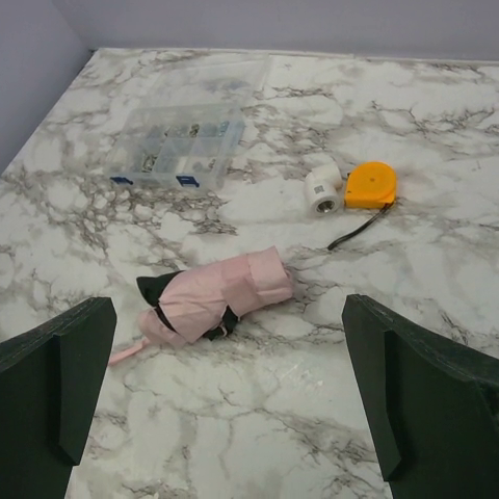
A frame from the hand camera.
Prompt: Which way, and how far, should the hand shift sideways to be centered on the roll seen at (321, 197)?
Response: right 9.7cm

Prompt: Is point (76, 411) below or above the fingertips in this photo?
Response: below

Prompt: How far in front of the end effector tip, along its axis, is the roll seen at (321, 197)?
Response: roughly 27.2cm

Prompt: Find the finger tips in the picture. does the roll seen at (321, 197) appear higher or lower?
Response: higher

